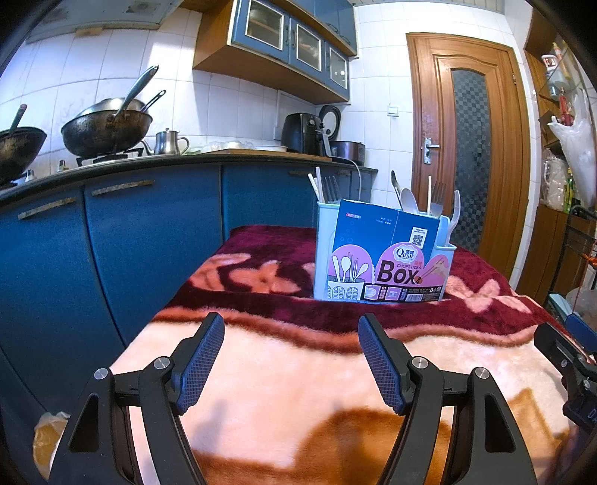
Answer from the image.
[INFO] the wooden door seen at (466, 149) vs the blue kitchen counter seen at (149, 209) nearer: The blue kitchen counter.
[INFO] camera-to-pale blue utensil holder seen at (321, 254) distance: 27cm.
[INFO] d(the pale blue utensil holder seen at (321, 254), point (359, 133)): 158cm.
[INFO] Euclidean distance the wooden door seen at (466, 149) to the blue kitchen counter seen at (149, 209): 166cm.
[INFO] point (383, 444) depth from viewpoint: 10cm.
